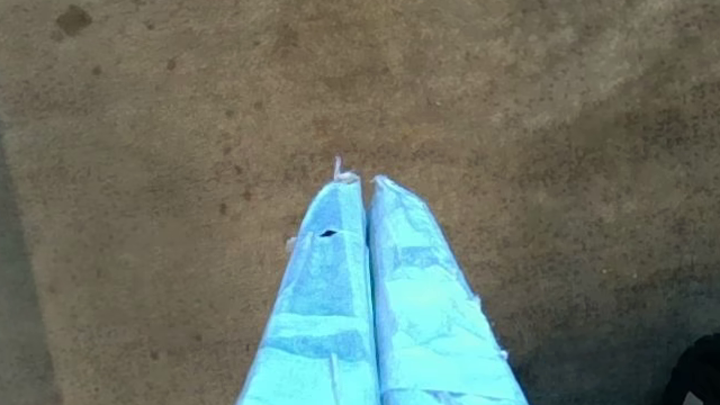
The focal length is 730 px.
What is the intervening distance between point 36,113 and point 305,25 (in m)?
0.207

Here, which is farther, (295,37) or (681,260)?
(681,260)

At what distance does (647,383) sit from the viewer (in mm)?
599

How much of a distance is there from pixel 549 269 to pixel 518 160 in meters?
0.090

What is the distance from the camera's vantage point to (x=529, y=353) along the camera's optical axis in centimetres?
58.6

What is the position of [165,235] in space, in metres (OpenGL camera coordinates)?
(-0.149, -0.025, -0.544)

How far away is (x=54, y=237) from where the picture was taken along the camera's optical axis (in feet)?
1.765

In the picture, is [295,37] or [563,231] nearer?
[295,37]

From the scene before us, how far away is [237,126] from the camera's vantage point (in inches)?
20.98

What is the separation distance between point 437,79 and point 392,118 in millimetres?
42

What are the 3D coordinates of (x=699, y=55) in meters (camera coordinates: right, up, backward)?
(0.241, 0.104, -0.550)

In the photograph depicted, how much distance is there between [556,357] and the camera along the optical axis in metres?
0.589

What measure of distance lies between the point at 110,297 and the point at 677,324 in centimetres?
44.4

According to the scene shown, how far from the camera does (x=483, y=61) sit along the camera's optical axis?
538 mm

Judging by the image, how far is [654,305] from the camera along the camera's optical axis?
586 mm

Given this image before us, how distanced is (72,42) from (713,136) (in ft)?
1.550

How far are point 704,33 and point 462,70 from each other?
0.568 ft

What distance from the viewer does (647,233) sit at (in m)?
0.574

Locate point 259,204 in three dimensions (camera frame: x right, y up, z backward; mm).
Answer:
(-77, -2, -545)

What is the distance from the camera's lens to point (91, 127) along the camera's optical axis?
1.721ft
